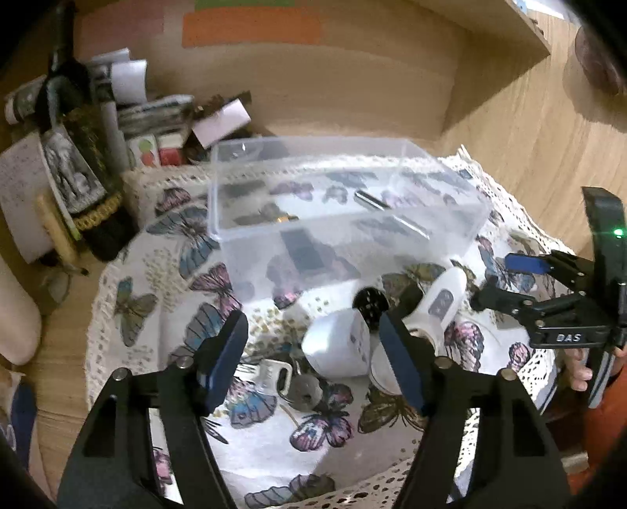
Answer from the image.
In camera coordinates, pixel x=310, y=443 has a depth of 0.110 m.
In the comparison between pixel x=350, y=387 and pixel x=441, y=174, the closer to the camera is pixel x=350, y=387.
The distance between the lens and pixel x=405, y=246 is 0.192 m.
